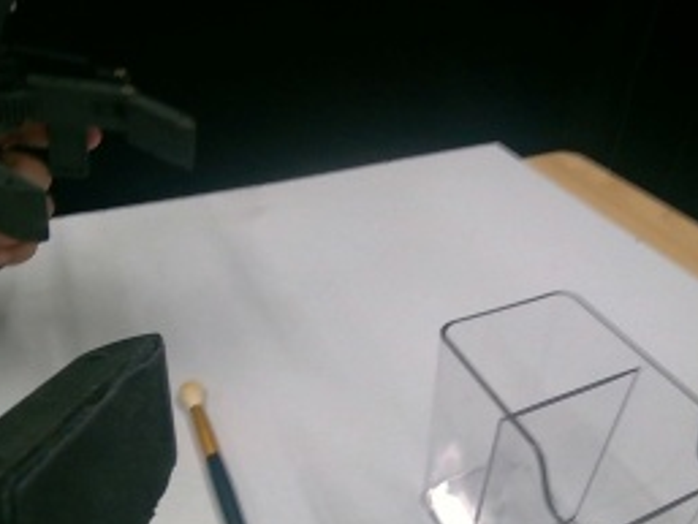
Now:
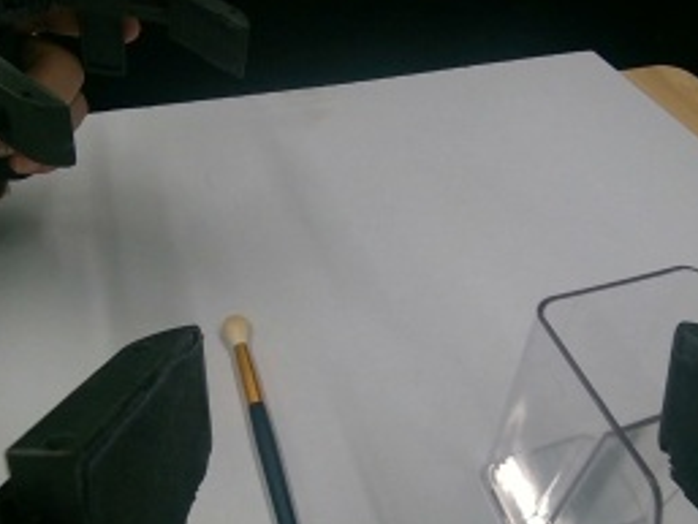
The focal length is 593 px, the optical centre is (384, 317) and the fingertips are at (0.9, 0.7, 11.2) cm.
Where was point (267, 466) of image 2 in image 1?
[225, 508]
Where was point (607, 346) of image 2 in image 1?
[507, 365]
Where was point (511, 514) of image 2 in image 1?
out of view
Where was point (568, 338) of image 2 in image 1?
[472, 358]
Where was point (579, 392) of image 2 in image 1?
[480, 394]
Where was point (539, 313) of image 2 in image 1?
[442, 336]
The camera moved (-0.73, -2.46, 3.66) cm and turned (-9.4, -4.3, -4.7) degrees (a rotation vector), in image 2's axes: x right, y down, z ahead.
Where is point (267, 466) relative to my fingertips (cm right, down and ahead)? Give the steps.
Same point in image 1: (225, 508)
Lens distortion: small
With the camera's turn undone = (225, 508) rotated by (9.4, 4.3, 4.7) degrees = (266, 392)
Parallax in y = 392 - 466 = -74 px
Pixels from centre = 392 - 317 = 75 px
Depth = (focal length × move down - pixels from centre × move ahead) / parallax = (593 × (-2.46) - 75 × 3.66) / (-74) = (-1458.78 - 274.5) / (-74) = -1733.28 / (-74) = 23.4 cm
Right of the camera = (x - centre x) × depth / focal length = (267 - 384) × 23.4 / 593 = -4.6 cm
Down from the camera = (y - centre y) × depth / focal length = (466 - 317) × 23.4 / 593 = 5.9 cm
Offset = (right, down, depth) - fingertips = (-4.6, 5.9, 23.4) - (0.9, 0.7, 11.2) = (-5.5, 5.2, 12.2) cm
Would closing now pinch that exact spot? no
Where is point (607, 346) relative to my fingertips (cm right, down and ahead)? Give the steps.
Same point in image 1: (507, 365)
Lens distortion: small
With the camera's turn undone = (507, 365) rotated by (9.4, 4.3, 4.7) degrees = (554, 280)
Parallax in y = 280 - 346 = -66 px
Pixels from centre = 280 - 317 = -37 px
Depth = (focal length × move down - pixels from centre × move ahead) / parallax = (593 × (-2.46) - (-37) × 3.66) / (-66) = (-1458.78 - (-135.42)) / (-66) = -1323.36 / (-66) = 20.1 cm
Right of the camera = (x - centre x) × depth / focal length = (607 - 384) × 20.1 / 593 = 7.6 cm
Down from the camera = (y - centre y) × depth / focal length = (346 - 317) × 20.1 / 593 = 1.0 cm
Offset = (right, down, depth) - fingertips = (7.6, 1.0, 20.1) - (0.9, 0.7, 11.2) = (6.7, 0.3, 8.9) cm
Would closing now pinch that exact spot? no
